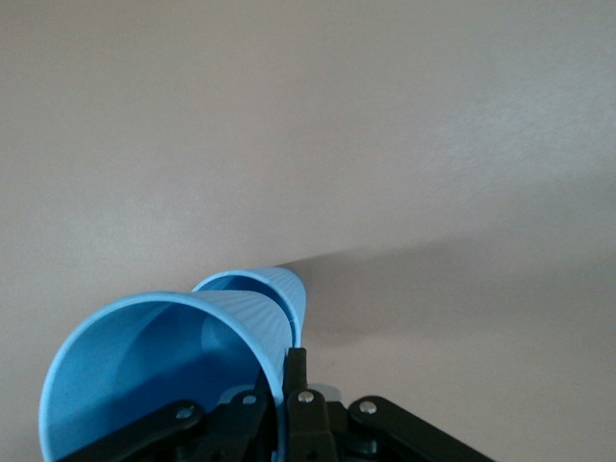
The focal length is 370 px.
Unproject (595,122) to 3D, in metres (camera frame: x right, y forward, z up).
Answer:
(0.225, 0.292, 0.087)

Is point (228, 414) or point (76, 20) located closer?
point (228, 414)

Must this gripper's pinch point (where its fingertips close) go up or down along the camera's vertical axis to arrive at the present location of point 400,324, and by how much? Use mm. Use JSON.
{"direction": "down", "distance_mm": 22}

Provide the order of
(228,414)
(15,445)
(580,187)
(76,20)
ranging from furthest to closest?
(15,445) > (76,20) > (580,187) > (228,414)

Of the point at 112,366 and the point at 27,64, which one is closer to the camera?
the point at 112,366

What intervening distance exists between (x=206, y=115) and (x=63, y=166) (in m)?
0.16

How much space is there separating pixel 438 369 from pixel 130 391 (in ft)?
0.84

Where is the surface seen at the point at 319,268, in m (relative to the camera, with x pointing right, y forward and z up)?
(0.008, 0.338, -0.032)

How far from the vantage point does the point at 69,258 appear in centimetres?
37.9

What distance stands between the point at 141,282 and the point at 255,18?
0.27 meters

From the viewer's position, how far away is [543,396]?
1.028 ft

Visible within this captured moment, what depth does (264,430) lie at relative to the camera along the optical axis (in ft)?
0.36

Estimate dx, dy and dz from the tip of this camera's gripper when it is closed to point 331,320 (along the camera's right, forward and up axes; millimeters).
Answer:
(30, 175, -21)

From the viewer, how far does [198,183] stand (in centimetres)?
35.0

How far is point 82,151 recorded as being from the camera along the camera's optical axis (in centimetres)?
36.7

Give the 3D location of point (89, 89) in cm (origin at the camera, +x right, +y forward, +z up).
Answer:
(-21.7, 36.2, 14.0)

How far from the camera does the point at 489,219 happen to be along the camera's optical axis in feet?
1.02

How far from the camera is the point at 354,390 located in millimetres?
340

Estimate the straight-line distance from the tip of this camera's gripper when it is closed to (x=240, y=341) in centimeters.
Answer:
6.3

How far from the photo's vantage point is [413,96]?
12.33 inches

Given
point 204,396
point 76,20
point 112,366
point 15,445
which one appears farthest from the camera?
point 15,445

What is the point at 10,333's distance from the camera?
39.8cm

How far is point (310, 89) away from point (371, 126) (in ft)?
0.21

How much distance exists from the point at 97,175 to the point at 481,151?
0.36 meters

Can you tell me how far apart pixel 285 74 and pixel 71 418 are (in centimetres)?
29.2

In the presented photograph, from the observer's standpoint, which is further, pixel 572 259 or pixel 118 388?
pixel 572 259

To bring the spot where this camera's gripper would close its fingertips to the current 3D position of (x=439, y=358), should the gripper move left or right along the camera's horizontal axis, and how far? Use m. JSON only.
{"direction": "right", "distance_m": 0.124}
